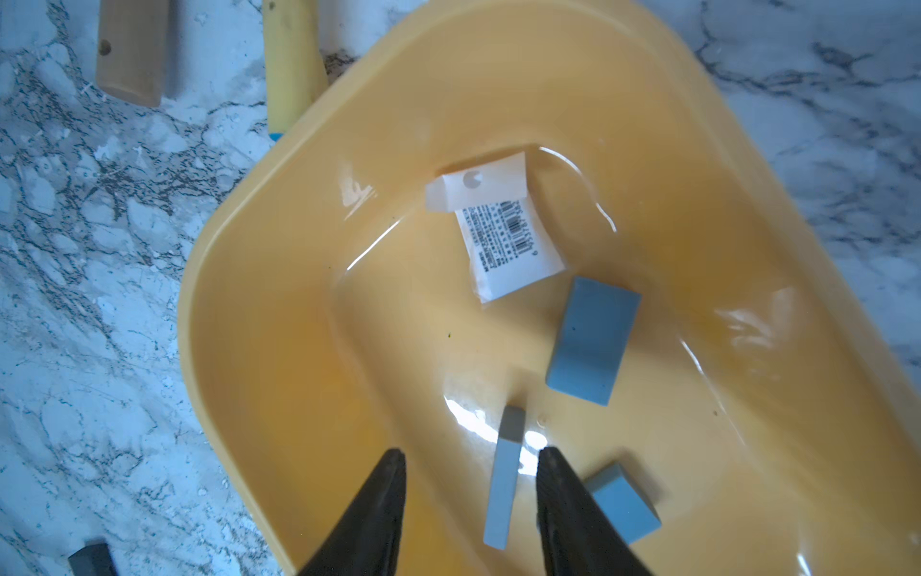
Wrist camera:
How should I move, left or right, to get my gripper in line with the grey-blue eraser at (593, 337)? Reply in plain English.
The grey-blue eraser at (593, 337)? right.
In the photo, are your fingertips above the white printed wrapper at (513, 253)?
No.
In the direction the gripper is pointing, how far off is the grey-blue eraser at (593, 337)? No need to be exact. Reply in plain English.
Close to 41 millimeters.
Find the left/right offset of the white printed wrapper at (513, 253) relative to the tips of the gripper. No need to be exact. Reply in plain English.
Probably 19 millimeters to the right.
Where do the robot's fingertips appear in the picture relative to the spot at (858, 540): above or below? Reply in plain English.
In the picture, the robot's fingertips are above the spot at (858, 540).
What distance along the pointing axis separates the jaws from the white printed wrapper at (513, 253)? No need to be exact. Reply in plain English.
Looks like 58 millimeters.
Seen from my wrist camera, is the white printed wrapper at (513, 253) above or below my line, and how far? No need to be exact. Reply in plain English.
Nudge it 41 millimeters up.
